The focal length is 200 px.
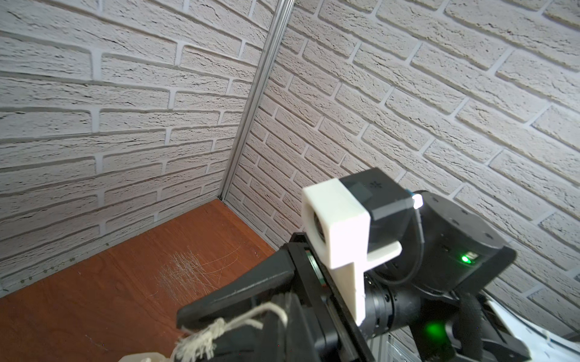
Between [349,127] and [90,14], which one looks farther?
[349,127]

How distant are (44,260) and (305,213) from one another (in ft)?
2.080

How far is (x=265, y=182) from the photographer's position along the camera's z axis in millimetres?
773

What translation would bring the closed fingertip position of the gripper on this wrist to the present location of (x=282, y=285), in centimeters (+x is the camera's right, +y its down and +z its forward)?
(-0.2, 1.7, 5.4)

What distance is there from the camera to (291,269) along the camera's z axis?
146 millimetres

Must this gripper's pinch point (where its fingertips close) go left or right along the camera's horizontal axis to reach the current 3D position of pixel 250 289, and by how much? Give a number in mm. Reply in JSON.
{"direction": "left", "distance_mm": 24}

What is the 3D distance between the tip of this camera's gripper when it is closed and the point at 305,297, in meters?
0.046

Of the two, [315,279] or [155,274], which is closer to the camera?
[315,279]

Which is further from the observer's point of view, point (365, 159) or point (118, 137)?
point (365, 159)

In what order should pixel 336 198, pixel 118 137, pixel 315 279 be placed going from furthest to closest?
pixel 118 137
pixel 315 279
pixel 336 198

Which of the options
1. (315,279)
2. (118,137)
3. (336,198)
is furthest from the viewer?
(118,137)

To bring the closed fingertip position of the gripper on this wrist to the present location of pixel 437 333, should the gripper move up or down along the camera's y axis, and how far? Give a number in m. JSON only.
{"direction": "down", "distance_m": 0.069}

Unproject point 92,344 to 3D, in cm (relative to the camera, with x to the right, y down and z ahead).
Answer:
(-37.4, 28.7, 39.2)

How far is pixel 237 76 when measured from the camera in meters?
0.589

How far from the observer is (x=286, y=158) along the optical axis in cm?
70.1

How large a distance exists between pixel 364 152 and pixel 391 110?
0.383 ft

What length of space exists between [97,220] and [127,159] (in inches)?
6.43

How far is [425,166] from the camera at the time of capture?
1.681 ft

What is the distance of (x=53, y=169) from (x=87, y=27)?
9.20 inches

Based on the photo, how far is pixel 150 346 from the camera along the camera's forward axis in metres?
0.425

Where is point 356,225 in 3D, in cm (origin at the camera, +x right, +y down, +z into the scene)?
(3.3, 1.7, 9.5)

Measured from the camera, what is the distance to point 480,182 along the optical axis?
18.44 inches

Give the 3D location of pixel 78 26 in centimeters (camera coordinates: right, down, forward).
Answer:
(-29.7, -21.6, 29.1)

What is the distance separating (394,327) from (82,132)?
0.538m

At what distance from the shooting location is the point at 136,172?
1.646 ft

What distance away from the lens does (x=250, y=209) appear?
848mm

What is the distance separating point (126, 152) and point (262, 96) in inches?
16.38
